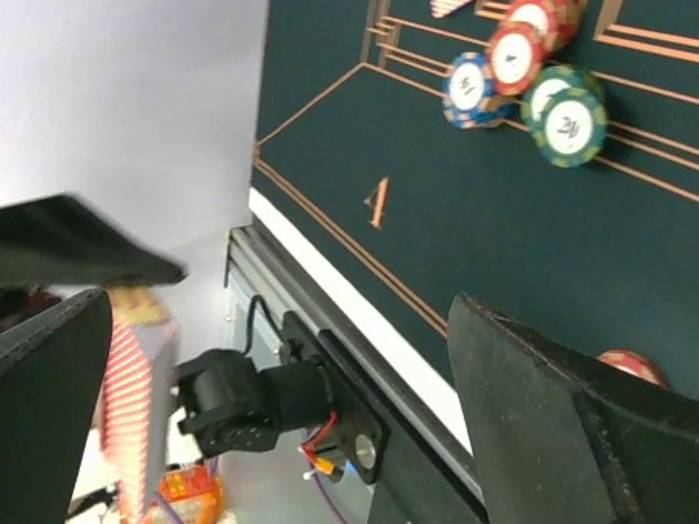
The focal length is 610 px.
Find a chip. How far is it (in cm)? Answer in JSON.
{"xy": [569, 137], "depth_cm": 30.1}
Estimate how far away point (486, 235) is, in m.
0.388
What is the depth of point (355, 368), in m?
0.559
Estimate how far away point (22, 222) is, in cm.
27.2
